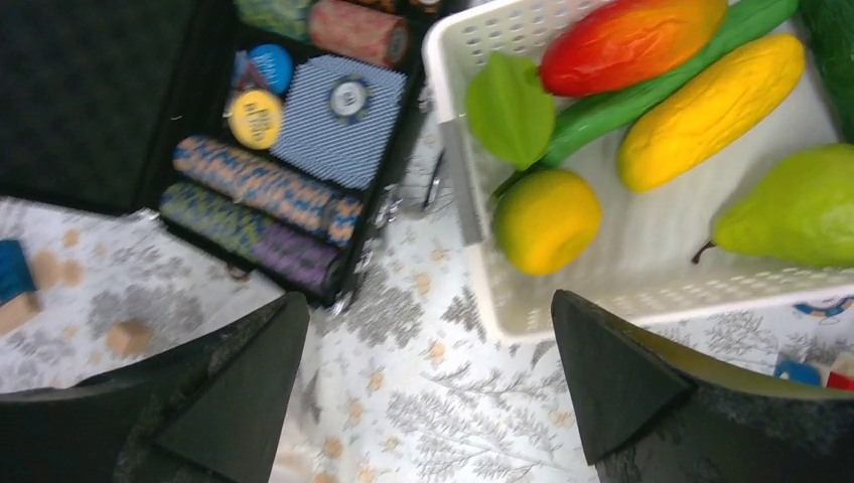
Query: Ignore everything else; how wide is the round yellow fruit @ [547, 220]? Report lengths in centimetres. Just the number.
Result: 7.1
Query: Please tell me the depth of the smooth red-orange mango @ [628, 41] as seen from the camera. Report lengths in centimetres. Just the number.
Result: 26.0
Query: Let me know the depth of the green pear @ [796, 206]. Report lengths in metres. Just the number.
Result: 0.247
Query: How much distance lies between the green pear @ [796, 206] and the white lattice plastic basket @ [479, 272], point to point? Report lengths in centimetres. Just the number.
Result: 18.5
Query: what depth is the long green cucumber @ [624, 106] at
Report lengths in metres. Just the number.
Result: 0.294
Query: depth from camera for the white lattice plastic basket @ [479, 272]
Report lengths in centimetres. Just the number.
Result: 26.9
